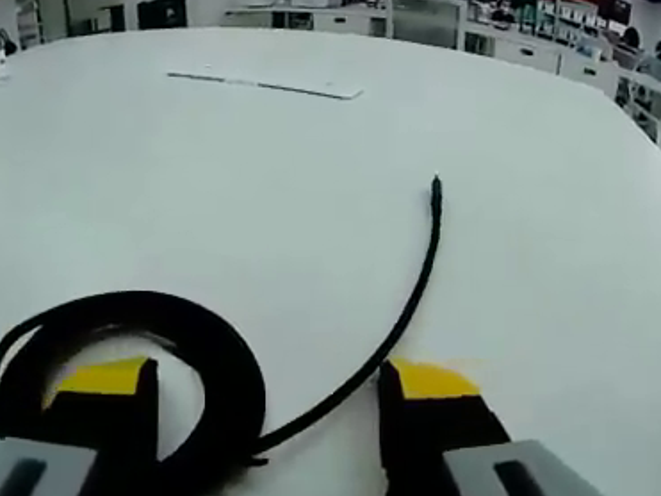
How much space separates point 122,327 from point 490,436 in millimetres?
135

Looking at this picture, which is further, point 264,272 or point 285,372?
point 264,272

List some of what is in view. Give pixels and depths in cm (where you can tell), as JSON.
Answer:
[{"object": "thin grey strip", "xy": [268, 86], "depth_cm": 43.0}, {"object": "black Type-C cable", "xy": [234, 382]}]

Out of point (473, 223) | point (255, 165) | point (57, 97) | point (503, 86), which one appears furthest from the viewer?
point (503, 86)

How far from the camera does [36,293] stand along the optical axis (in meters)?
0.139

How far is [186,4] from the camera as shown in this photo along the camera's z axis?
2.472 meters

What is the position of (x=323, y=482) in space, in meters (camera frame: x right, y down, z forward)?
(0.001, 0.071, 0.098)

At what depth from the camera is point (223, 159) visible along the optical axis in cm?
26.1

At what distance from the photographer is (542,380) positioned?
0.129 metres

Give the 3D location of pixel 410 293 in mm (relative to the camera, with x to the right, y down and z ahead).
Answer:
(36, 21, 166)

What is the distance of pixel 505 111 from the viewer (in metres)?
0.414

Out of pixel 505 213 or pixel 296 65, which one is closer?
pixel 505 213

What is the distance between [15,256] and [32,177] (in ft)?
0.365

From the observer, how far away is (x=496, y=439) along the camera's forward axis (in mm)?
75

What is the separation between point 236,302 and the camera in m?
0.154

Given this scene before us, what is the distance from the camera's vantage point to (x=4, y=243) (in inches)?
6.36

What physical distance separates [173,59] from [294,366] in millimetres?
656

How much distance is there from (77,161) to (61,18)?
6.762 meters
